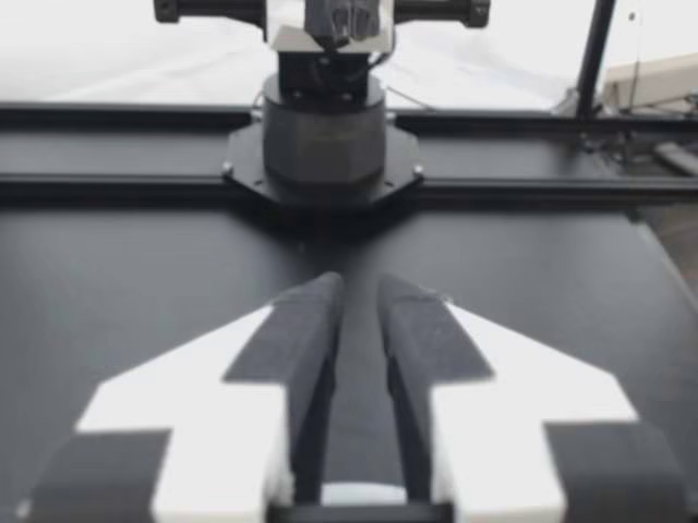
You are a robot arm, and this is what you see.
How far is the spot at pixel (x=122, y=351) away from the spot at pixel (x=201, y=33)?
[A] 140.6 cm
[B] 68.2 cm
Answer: B
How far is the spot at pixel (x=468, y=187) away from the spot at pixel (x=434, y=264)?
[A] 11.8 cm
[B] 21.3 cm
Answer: A
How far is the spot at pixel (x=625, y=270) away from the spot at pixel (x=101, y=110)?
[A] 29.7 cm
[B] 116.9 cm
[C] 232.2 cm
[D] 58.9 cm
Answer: D
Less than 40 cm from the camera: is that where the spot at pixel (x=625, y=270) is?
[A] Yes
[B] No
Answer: B
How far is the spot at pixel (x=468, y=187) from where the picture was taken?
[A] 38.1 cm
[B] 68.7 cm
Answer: B
